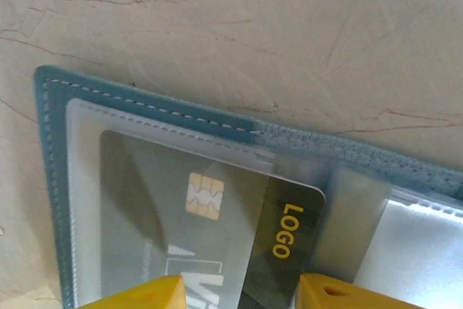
the fingertips are the origin. camera axes are x right, y up, z forward. where is the dark grey credit card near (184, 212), in inches? [-0.5, 0.9, -0.2]
